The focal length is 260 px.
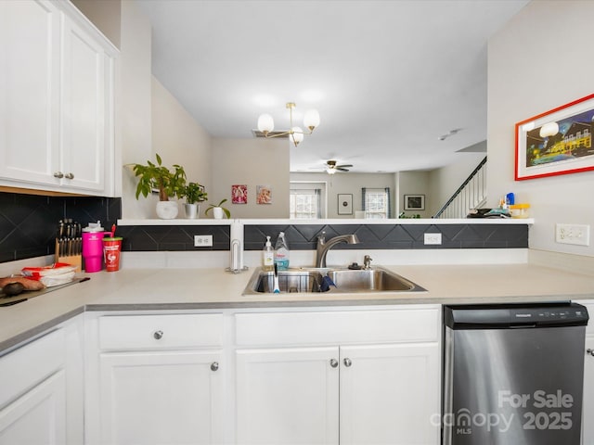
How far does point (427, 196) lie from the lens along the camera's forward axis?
26.3ft

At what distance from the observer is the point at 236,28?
6.25 ft

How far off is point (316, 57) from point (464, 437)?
2608mm

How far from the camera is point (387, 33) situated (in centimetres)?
197

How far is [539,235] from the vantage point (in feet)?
5.47

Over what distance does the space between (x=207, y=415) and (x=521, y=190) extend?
87.8 inches

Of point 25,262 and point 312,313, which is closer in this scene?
point 312,313

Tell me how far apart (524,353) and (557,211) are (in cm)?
100

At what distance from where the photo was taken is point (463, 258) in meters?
1.72

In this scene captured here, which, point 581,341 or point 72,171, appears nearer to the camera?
point 581,341

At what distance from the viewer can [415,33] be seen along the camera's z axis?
6.50ft

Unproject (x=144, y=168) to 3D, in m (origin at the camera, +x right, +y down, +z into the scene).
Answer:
(-0.91, -0.32, 1.56)

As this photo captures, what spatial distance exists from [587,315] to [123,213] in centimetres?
230

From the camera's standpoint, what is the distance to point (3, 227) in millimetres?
1229

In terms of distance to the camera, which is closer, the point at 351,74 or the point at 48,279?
the point at 48,279

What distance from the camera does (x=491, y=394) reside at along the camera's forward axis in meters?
1.02

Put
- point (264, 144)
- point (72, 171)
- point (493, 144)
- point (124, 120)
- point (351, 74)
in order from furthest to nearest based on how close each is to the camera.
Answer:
point (264, 144) → point (351, 74) → point (493, 144) → point (124, 120) → point (72, 171)

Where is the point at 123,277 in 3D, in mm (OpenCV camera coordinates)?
(-902, 288, 1372)

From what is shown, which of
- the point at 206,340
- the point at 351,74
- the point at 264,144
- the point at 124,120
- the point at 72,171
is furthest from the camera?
the point at 264,144

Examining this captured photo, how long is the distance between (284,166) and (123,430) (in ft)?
13.2

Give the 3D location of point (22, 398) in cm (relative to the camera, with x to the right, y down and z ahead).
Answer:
(-79, 50, 75)

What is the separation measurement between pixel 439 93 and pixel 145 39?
9.48 feet

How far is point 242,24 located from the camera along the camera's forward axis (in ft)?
6.13
